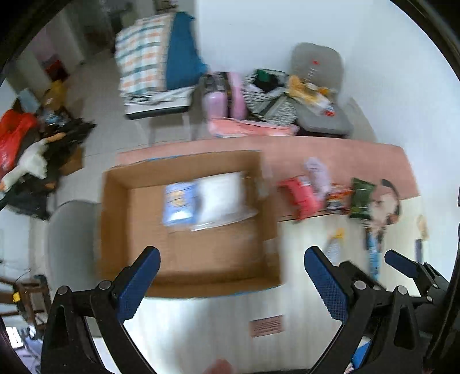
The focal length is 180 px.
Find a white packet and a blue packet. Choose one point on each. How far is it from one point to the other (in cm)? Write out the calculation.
White packet: at (222, 196), depth ≈ 34.6 cm
Blue packet: at (180, 204), depth ≈ 36.6 cm
Offset in the image plane ≈ 9.5 cm
Depth offset = 36.6 - 34.6 = 2.0 cm
Total distance = √(offset in the image plane² + depth offset²) = √(9.5² + 2.0²) = 9.7 cm
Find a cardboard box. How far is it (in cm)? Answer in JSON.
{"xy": [189, 259], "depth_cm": 35.7}
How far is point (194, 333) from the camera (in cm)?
30.4
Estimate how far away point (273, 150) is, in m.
0.459
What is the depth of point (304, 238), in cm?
38.6
